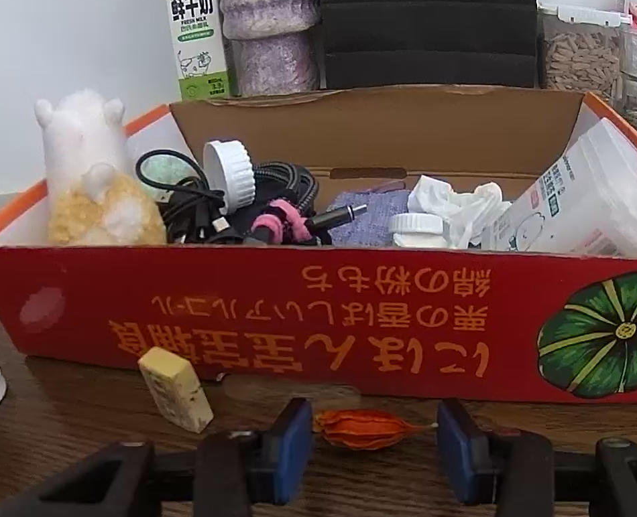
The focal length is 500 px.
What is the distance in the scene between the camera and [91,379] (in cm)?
21.9

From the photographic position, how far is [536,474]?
72mm

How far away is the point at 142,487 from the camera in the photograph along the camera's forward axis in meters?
0.076

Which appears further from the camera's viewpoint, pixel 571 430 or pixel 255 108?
pixel 255 108

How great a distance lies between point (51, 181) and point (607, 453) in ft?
0.899

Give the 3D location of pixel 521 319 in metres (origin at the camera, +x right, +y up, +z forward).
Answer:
(0.064, -0.019, 0.149)

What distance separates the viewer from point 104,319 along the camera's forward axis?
19.8cm

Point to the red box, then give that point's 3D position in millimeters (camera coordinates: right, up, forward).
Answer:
(348, 325), at (10, -22, 167)

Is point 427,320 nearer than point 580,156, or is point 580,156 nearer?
point 427,320

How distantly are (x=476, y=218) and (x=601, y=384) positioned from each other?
0.122m

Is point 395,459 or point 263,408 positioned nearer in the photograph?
point 395,459

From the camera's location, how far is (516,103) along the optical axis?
32.1 cm

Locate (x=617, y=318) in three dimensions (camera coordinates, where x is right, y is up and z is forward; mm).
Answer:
(96, -18, 140)

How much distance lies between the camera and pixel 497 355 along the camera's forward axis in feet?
0.525

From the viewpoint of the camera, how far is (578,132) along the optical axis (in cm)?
30.7

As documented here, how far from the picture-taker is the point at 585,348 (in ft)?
0.491

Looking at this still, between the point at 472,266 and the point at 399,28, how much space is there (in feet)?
1.609

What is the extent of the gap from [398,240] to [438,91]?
0.140 metres
